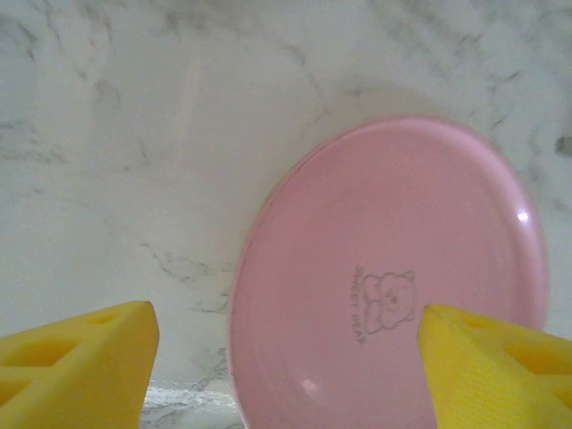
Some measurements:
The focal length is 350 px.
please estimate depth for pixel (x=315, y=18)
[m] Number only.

0.194

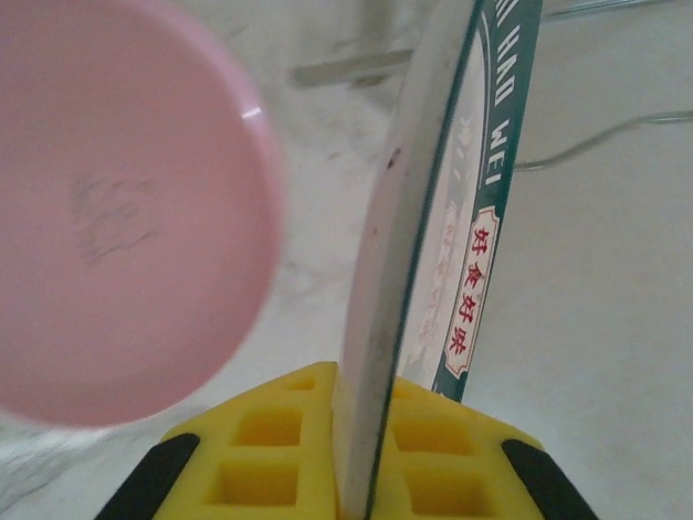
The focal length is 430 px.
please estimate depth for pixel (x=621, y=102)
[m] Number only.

0.681

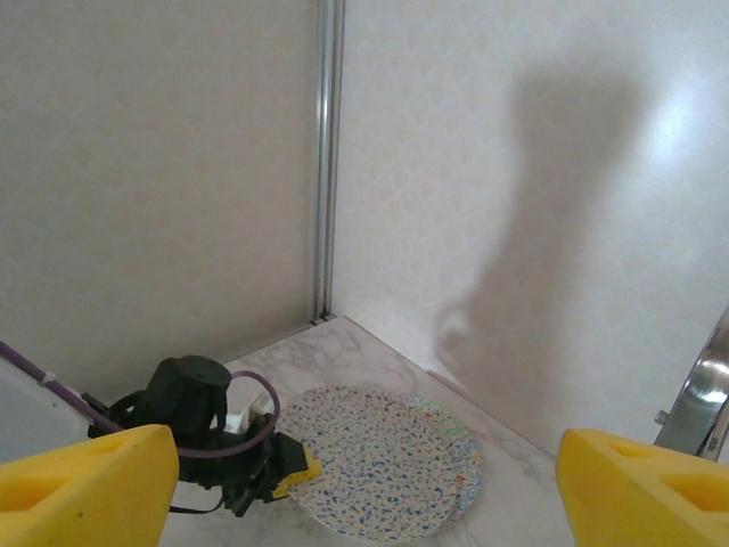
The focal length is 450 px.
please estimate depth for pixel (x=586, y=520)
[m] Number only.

0.083

